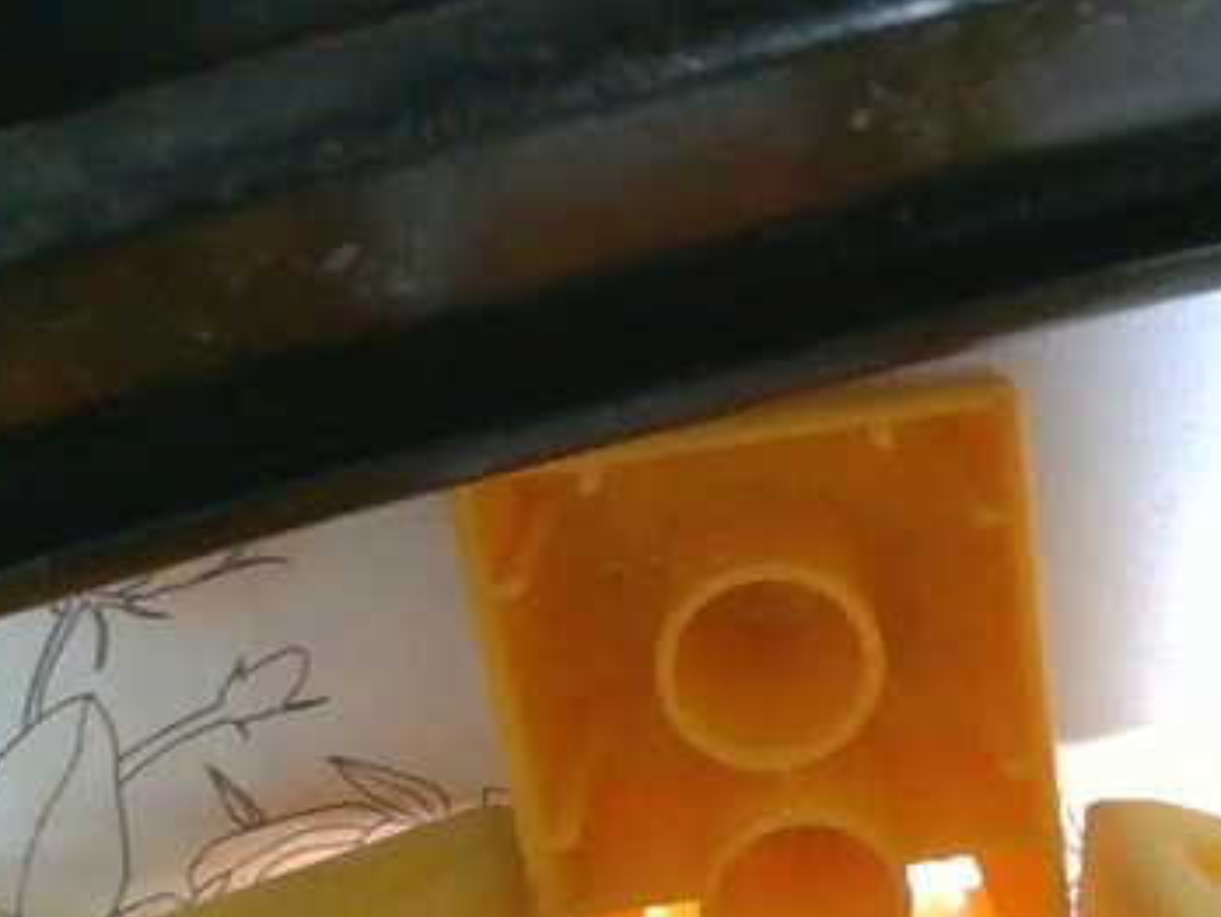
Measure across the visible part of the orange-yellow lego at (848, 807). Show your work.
True size ≈ 3.2 cm
Edge pixels: (523, 837), (1056, 788)
Size in pixels = √((1056 − 523)² + (837 − 788)²) = 535 px
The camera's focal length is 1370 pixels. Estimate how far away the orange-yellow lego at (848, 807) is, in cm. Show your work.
Depth = focal length × true size ÷ size in pixels = 1370 × 3.2 ÷ 535 = 8.2 cm
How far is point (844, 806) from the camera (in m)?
0.081
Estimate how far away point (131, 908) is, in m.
0.103
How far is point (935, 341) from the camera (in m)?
0.062
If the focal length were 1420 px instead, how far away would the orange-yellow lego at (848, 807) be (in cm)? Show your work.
Depth = focal length × true size ÷ size in pixels = 1420 × 3.2 ÷ 535 = 8.5 cm
